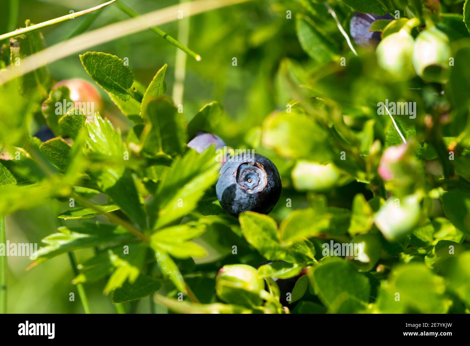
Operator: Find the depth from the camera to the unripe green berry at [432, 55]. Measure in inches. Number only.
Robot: 2.8
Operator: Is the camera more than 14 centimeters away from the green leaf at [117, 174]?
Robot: no
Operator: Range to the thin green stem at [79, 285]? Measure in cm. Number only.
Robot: 9.3
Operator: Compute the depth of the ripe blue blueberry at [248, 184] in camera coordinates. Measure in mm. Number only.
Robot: 84
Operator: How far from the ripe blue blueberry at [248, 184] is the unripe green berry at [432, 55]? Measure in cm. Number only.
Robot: 2.7
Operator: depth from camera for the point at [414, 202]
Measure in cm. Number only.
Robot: 6.6
